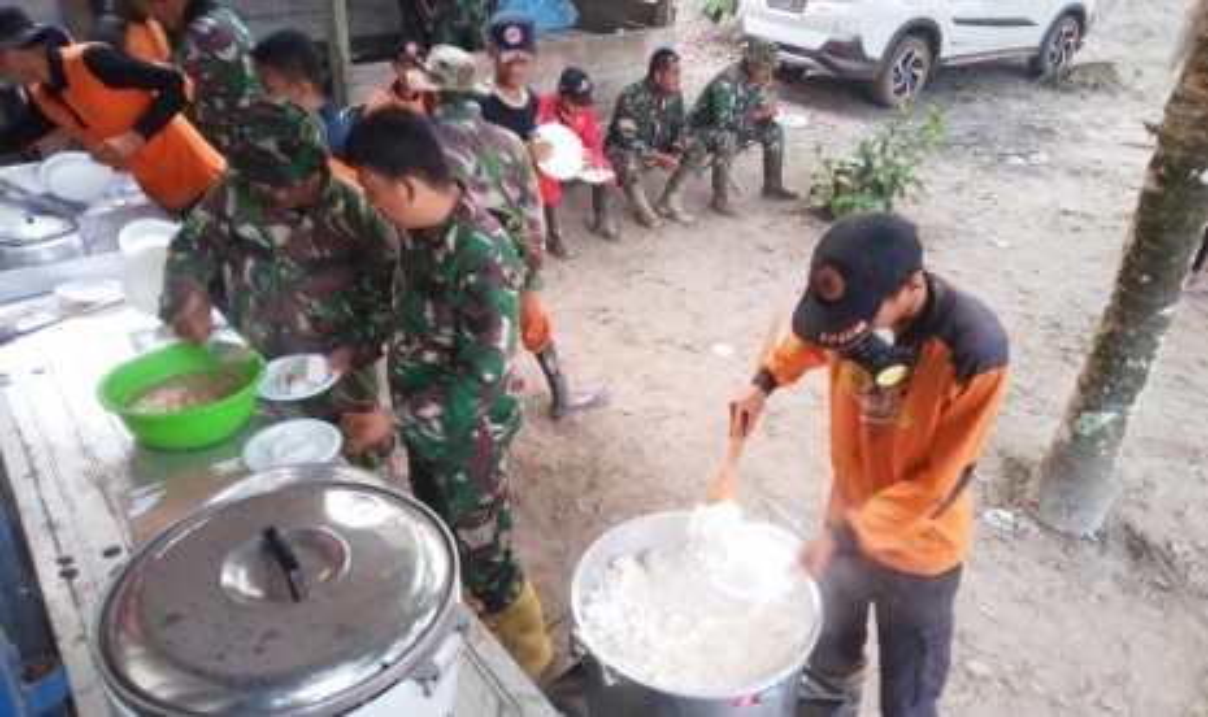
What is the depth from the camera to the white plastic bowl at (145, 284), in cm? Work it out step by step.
Edges: (157, 244), (148, 315)
True size across the line of sight ≈ 22.4 cm
Apparent size = √((157 − 148)² + (315 − 244)²) = 72 px
Focal length ≈ 860 px
Distance = focal length × true size ÷ apparent size = 860 × 22.4 ÷ 72 = 267.6 cm
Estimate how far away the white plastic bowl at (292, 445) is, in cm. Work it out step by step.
Edges: (242, 451), (342, 437)
True size across the line of sight ≈ 24.3 cm
Apparent size = √((342 − 242)² + (451 − 437)²) = 101 px
Distance = focal length × true size ÷ apparent size = 860 × 24.3 ÷ 101 = 206.9 cm
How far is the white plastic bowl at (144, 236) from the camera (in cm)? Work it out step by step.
Edges: (117, 242), (178, 224)
True size across the line of sight ≈ 22.0 cm
Apparent size = √((178 − 117)² + (242 − 224)²) = 64 px
Distance = focal length × true size ÷ apparent size = 860 × 22.0 ÷ 64 = 295.6 cm
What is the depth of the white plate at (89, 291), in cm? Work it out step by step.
Edges: (53, 291), (124, 291)
True size across the line of sight ≈ 23.2 cm
Apparent size = 124 − 53 = 71 px
Distance = focal length × true size ÷ apparent size = 860 × 23.2 ÷ 71 = 281.0 cm
